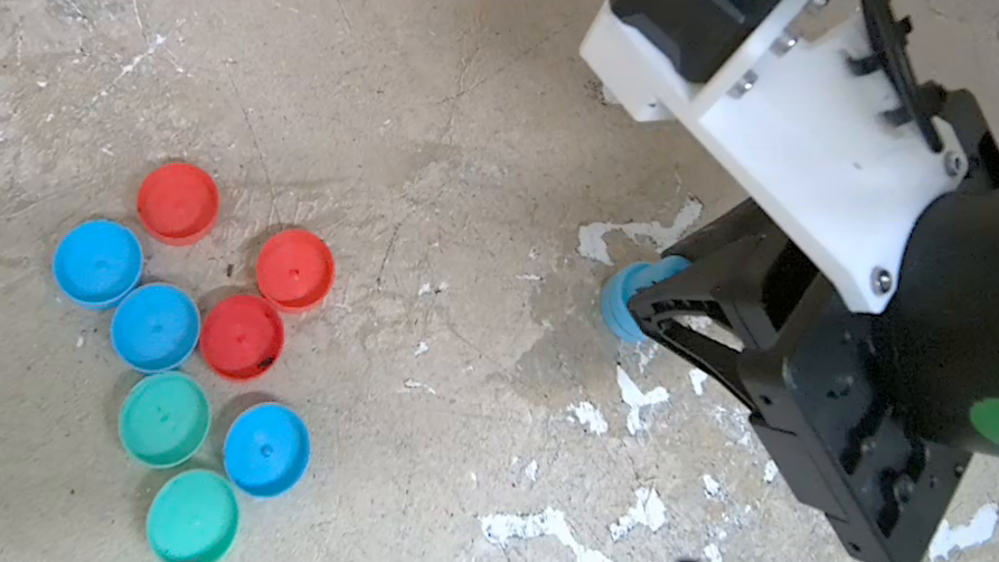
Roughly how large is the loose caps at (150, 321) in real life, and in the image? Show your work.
Physical size ≈ 2.6 cm
Edges: (125, 296), (186, 357)
Size in pixels = sqrt((186 - 125)^2 + (357 - 296)^2) = 86 px
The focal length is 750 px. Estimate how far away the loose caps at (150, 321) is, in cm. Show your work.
Distance = focal length * physical size / size in pixels = 750 * 2.6 / 86 = 22.7 cm
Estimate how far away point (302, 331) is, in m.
0.255
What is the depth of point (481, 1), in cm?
32.6
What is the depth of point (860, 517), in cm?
17.3
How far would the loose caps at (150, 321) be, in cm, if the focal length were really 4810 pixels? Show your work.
Distance = focal length * physical size / size in pixels = 4810 * 2.6 / 86 = 145.4 cm
